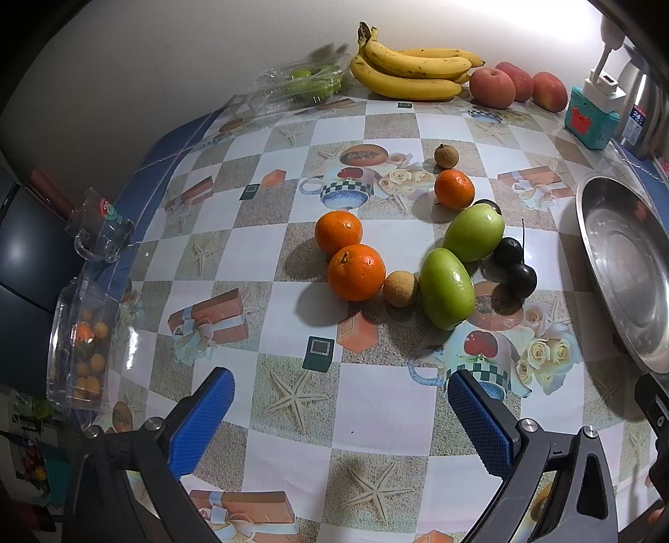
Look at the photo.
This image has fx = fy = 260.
> Identify the smaller object in real life: the small tan fruit located at 400,285 or the green fruit located at 447,289.
A) the small tan fruit
B) the green fruit
A) the small tan fruit
> Work out the camera-relative left/right, up/down and forward/back move that takes the small tan fruit located at 400,285 to the spot where the green fruit located at 447,289 is.
A) left by 2.6 centimetres, then down by 0.3 centimetres, then back by 1.8 centimetres
B) right by 2.6 centimetres, then down by 0.3 centimetres, then back by 1.8 centimetres
B) right by 2.6 centimetres, then down by 0.3 centimetres, then back by 1.8 centimetres
